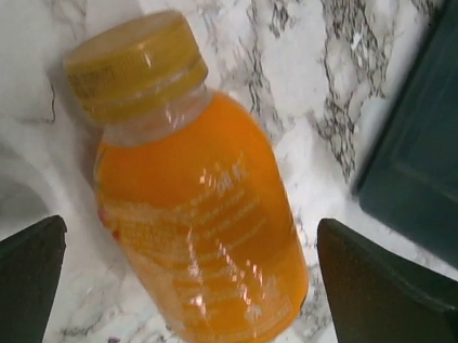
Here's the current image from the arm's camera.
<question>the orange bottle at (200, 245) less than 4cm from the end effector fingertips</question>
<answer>yes</answer>
